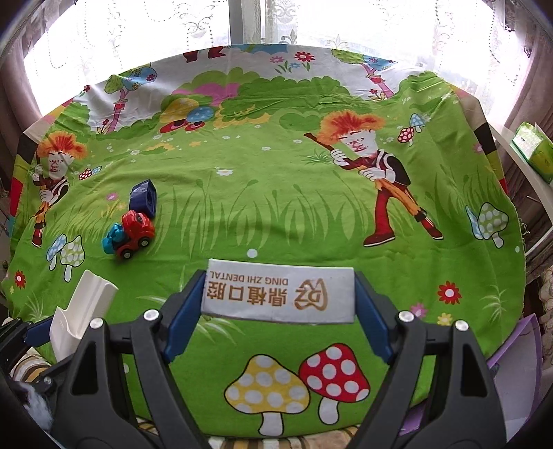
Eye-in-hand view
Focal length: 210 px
sensor-to-surface at <179, 363> distance ... 0.13 metres
distance from the surface at <349, 200> to the surface at <391, 266> ... 0.09 metres
camera-nearest of the surface at <390, 236> and the surface at <211, 162> ... the surface at <390, 236>
proximity winner the surface at <391, 266> vs the surface at <349, 200> ... the surface at <391, 266>
viewer distance to the surface at <169, 195> ... 0.25 metres
depth at the surface at <169, 274> ... 0.18 metres
